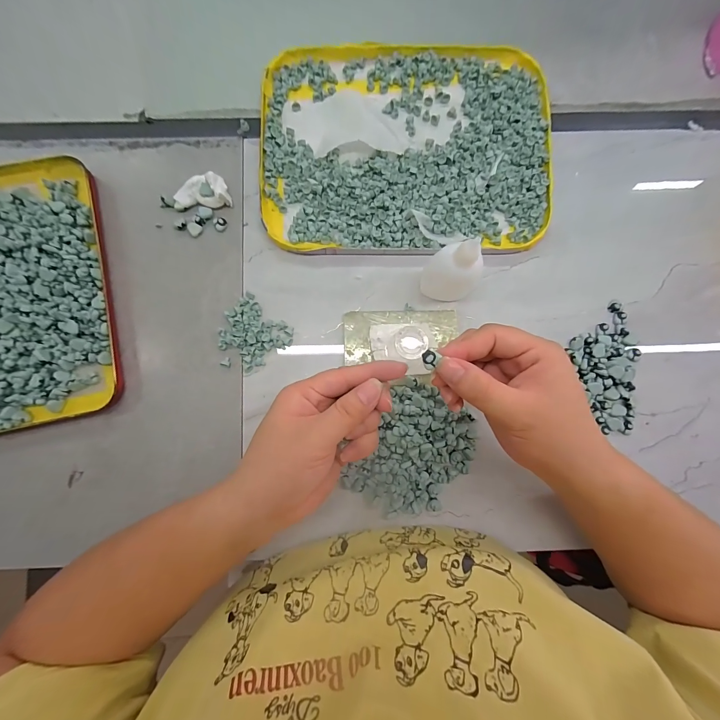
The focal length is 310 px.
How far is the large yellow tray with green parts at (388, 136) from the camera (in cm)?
30.2
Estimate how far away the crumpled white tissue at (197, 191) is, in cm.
29.3
